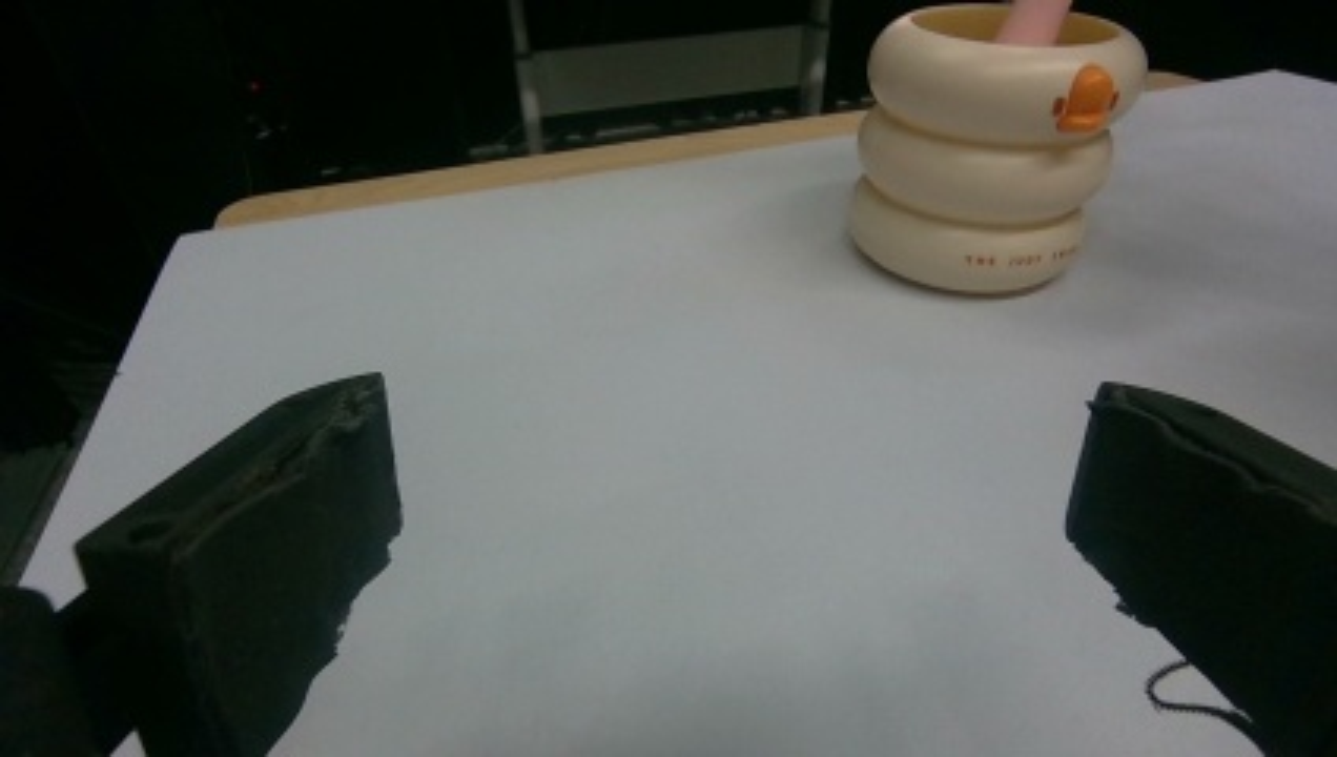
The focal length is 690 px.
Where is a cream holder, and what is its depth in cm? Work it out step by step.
Pixel: (985, 149)
Edge pixels: (973, 293), (1011, 46)
Apparent size = sqrt((1011 - 973)^2 + (293 - 46)^2) = 250 px
Actual size ≈ 9.3 cm
Depth = focal length * actual size / apparent size = 690 * 9.3 / 250 = 25.7 cm
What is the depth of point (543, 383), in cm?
25.0
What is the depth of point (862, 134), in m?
0.295
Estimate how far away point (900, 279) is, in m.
0.306
